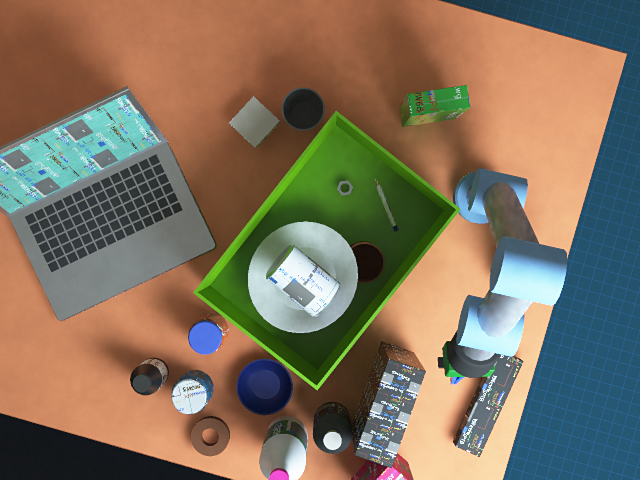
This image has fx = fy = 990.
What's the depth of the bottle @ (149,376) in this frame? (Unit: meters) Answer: 1.69
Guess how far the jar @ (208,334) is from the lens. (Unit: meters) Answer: 1.68
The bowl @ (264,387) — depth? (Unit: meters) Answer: 1.79
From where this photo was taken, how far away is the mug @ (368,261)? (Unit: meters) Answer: 1.78
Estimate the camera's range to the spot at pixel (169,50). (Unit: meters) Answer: 1.78
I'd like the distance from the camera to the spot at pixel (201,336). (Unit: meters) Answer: 1.68
